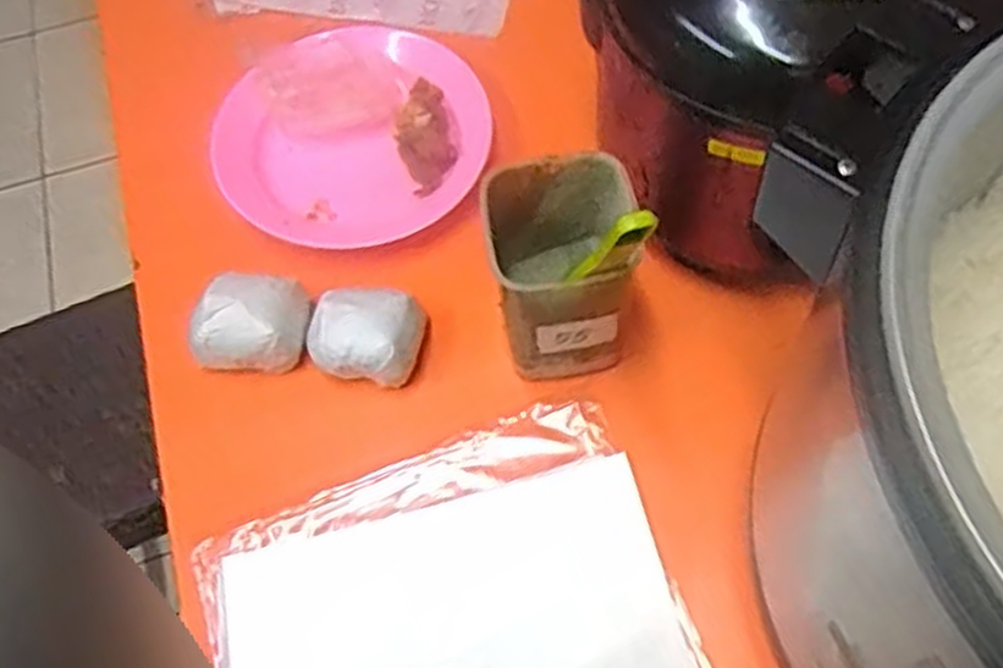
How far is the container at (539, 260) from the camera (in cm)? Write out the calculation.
Opposite edges: (565, 155), (565, 380)
True span ≈ 15.1 cm
Span in pixels = 380 − 155 = 225 px
Focal length ≈ 890 px
Depth = focal length × true span / span in pixels = 890 × 15.1 / 225 = 59.7 cm
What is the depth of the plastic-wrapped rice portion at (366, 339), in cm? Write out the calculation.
Opposite edges: (306, 337), (427, 337)
True span ≈ 8.6 cm
Span in pixels = 427 − 306 = 121 px
Depth = focal length × true span / span in pixels = 890 × 8.6 / 121 = 63.3 cm
